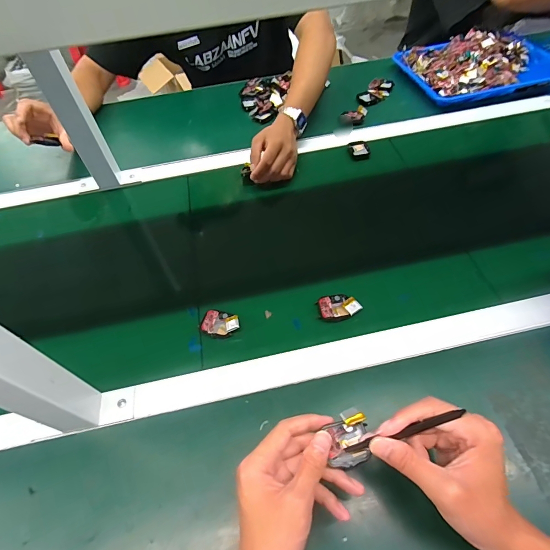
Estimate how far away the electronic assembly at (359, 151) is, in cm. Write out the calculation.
Opposite edges: (348, 151), (370, 151)
Physical size ≈ 4.3 cm
Size in the image = 370 − 348 = 22 px
Focal length ≈ 350 px
Distance = focal length × physical size ÷ size in the image = 350 × 4.3 ÷ 22 = 68.4 cm
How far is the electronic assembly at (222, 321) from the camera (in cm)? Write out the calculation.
Opposite edges: (200, 325), (240, 325)
Physical size ≈ 5.4 cm
Size in the image = 240 − 200 = 40 px
Distance = focal length × physical size ÷ size in the image = 350 × 5.4 ÷ 40 = 47.3 cm
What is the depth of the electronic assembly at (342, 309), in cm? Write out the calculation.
Opposite edges: (317, 310), (361, 305)
Physical size ≈ 6.0 cm
Size in the image = √((361 − 317)² + (310 − 305)²) = 44 px
Distance = focal length × physical size ÷ size in the image = 350 × 6.0 ÷ 44 = 47.7 cm
